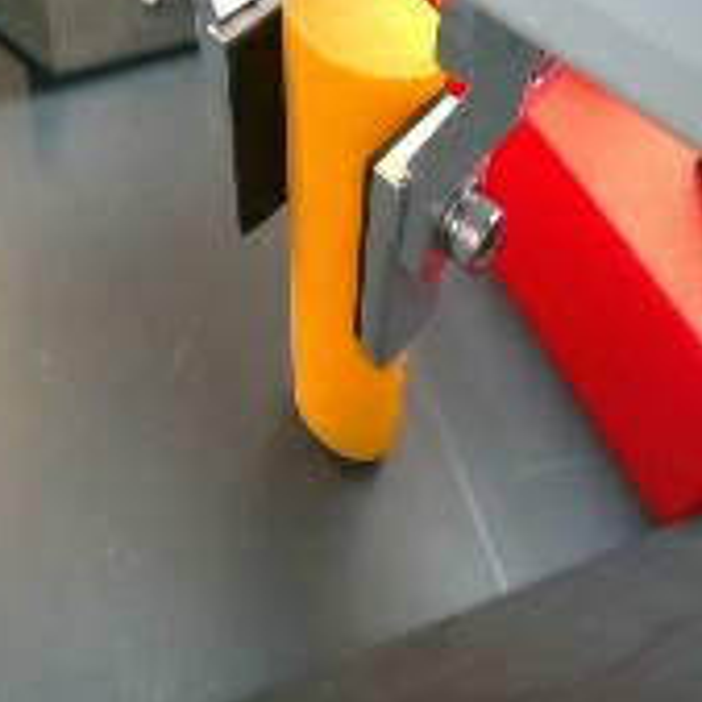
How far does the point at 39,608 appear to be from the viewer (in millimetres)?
171

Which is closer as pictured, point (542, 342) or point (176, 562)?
point (176, 562)

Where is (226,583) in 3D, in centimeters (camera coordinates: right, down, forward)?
(-3.5, 4.9, 17.9)

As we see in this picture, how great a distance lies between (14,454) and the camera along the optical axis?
19.1 centimetres

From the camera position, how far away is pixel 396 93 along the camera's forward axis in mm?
127

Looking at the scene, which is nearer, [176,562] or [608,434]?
[176,562]

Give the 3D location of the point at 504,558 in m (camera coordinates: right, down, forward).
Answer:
(0.044, 0.045, 0.190)

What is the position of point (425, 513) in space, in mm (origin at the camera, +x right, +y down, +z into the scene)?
(22, 36, 194)

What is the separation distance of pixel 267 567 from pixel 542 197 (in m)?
0.117

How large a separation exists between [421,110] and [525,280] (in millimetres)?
105

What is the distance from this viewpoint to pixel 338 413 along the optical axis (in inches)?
7.38

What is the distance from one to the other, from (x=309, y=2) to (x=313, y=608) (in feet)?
0.382

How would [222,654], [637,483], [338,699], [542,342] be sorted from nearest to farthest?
[338,699] → [222,654] → [637,483] → [542,342]

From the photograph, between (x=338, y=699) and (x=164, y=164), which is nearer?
(x=338, y=699)

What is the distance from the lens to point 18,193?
0.779ft

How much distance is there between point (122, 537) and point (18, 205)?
0.114 metres

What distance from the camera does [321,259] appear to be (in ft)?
0.517

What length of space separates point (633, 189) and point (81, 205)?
186mm

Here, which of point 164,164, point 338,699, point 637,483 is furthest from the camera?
point 164,164

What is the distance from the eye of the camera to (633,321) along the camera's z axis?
18.5 centimetres

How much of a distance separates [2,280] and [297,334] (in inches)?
4.46

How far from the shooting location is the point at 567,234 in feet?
0.653

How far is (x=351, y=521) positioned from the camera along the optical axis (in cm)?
19.1
